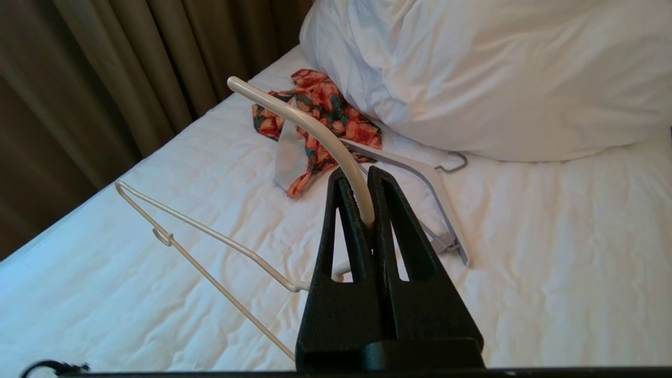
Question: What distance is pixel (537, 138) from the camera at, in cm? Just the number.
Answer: 73.4

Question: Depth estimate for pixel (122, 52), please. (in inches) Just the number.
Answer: 50.7

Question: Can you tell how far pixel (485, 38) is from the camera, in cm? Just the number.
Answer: 67.4

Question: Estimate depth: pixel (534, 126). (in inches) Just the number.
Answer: 28.4

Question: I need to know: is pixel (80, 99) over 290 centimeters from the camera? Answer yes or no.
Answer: No.

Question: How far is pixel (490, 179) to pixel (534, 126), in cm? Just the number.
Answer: 14.3

